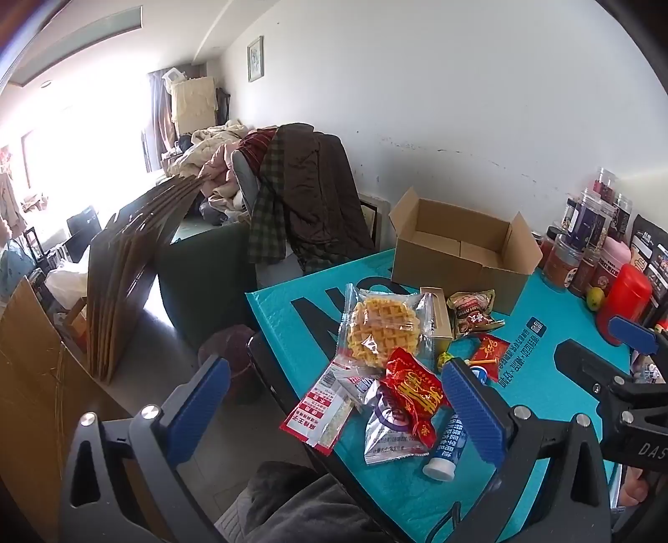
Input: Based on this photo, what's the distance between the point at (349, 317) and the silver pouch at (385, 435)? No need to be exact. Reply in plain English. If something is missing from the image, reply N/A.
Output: The silver pouch at (385, 435) lies at a distance from the point at (349, 317) of about 0.15 m.
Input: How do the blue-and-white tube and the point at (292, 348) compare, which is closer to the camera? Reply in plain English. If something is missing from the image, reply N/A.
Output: When the blue-and-white tube and the point at (292, 348) are compared by distance to the camera, the closer is the blue-and-white tube.
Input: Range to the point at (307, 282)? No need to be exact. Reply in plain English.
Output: The point at (307, 282) sits 0.43 m from the camera.
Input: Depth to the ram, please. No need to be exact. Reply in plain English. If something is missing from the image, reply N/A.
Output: N/A
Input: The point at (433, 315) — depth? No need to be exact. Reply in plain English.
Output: The camera sees the point at (433, 315) at a depth of 0.31 m.
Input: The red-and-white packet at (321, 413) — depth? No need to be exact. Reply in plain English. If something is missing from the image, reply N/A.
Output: The red-and-white packet at (321, 413) has a depth from the camera of 0.25 m.
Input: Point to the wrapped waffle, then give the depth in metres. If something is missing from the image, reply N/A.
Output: (384, 329), 0.29 m
